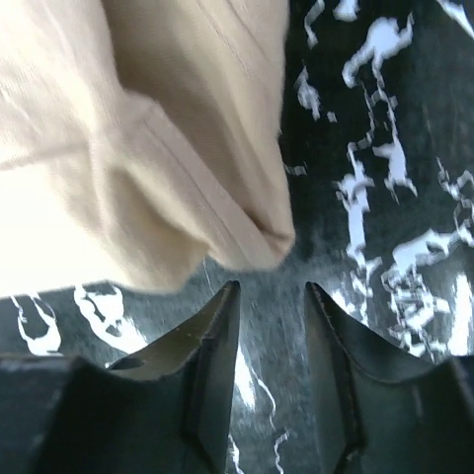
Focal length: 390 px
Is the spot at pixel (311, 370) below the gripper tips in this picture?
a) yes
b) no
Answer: a
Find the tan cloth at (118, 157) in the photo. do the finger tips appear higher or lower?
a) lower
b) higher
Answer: a
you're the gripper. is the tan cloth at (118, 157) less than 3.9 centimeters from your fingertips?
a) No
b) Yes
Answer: a
